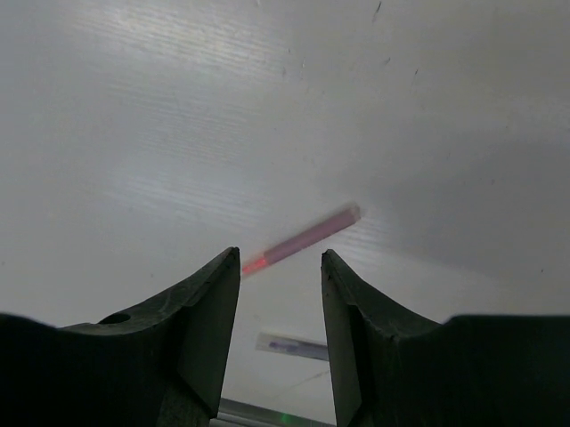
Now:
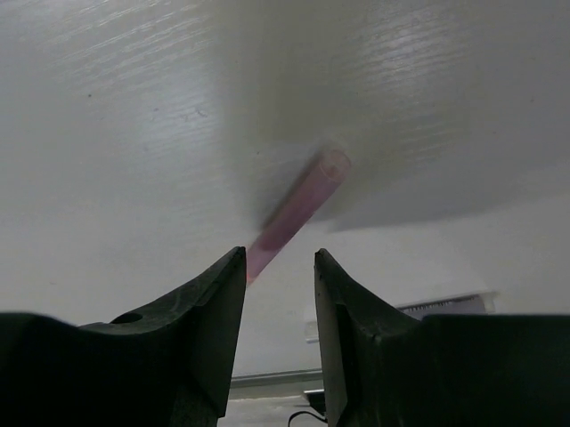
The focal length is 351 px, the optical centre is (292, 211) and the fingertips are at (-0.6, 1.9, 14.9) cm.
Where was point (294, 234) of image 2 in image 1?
[294, 253]
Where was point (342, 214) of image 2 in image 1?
[347, 244]
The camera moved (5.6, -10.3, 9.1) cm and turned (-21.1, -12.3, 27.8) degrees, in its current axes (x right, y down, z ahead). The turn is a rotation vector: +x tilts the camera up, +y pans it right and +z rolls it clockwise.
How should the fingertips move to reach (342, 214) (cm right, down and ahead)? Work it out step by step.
In image 1: (347, 244)
Lens distortion: small
Without the rotation = (347, 244) rotated by (21.1, 12.3, -27.8) degrees = (408, 61)
Disparity in y = 61 - 214 = -153 px
Pixels from centre = 61 - 211 = -150 px
Depth = (focal length · move down - pixels from centre · move ahead) / disparity = (351 · (-10.3) - (-150) · 9.1) / (-153) = (-3615.3 - (-1365)) / (-153) = -2250.3 / (-153) = 14.7 cm
Right of the camera = (x - centre x) · depth / focal length = (342 - 292) · 14.7 / 351 = 2.1 cm
Down from the camera = (y - centre y) · depth / focal length = (214 - 211) · 14.7 / 351 = 0.1 cm
From the fingertips = (right, down, depth) - fingertips = (2.1, 0.1, 14.7) - (-0.6, 1.9, 14.9) = (2.7, -1.8, -0.2) cm
Would the fingertips close on that exact spot? maybe
